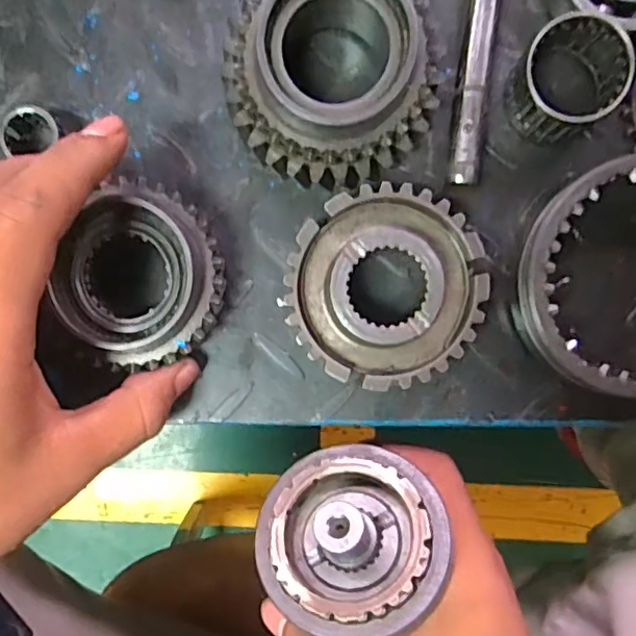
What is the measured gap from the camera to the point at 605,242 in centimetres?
23.9

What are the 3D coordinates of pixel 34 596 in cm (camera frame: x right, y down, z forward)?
(-16.3, 16.1, 32.5)

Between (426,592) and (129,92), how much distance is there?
0.680 ft

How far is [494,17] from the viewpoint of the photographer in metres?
0.23

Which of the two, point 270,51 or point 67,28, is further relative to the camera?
point 67,28

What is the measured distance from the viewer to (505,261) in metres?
0.24

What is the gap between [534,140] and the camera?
0.24 meters

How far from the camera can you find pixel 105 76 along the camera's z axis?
237 millimetres

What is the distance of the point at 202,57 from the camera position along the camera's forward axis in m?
0.24

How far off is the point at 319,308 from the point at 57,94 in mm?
126

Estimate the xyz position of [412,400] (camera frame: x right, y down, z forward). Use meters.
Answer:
(0.036, 0.033, 0.236)

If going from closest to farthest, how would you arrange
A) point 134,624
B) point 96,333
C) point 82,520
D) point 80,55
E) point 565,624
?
point 96,333 < point 80,55 < point 565,624 < point 134,624 < point 82,520

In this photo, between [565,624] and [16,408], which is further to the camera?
[565,624]

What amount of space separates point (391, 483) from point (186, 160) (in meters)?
0.14

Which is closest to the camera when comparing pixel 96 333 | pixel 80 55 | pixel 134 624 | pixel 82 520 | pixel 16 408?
pixel 16 408

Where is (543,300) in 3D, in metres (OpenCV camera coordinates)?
(0.076, -0.004, 0.216)

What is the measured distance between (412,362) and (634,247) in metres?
0.09

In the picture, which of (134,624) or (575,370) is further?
(134,624)

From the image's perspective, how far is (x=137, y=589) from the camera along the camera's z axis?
496 mm

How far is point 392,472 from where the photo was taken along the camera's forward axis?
8.46 inches

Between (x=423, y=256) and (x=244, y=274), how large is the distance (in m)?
0.07

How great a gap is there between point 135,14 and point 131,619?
0.36 m

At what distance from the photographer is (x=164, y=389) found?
0.21 metres
